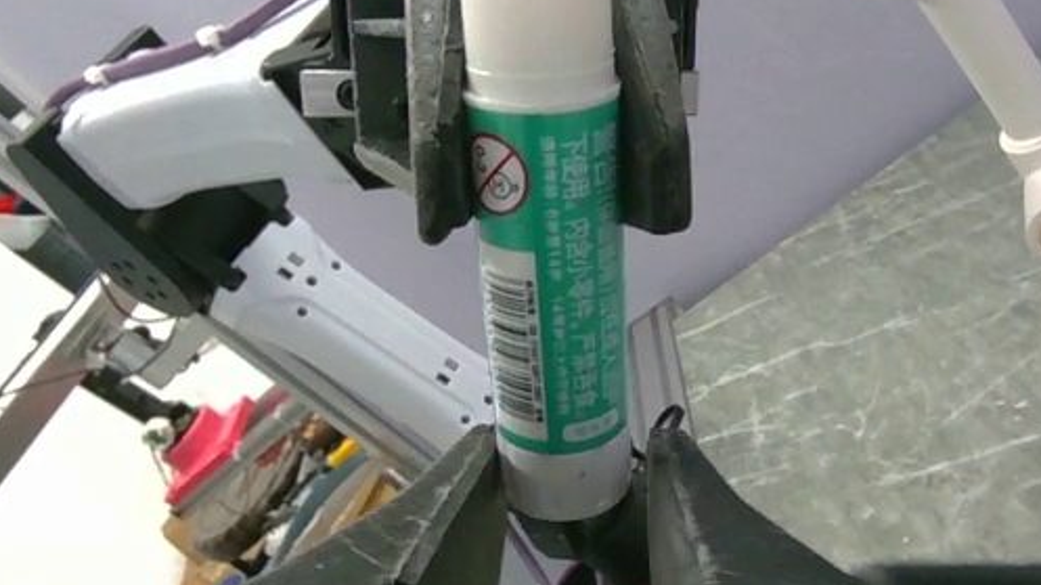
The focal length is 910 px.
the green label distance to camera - 4 inches
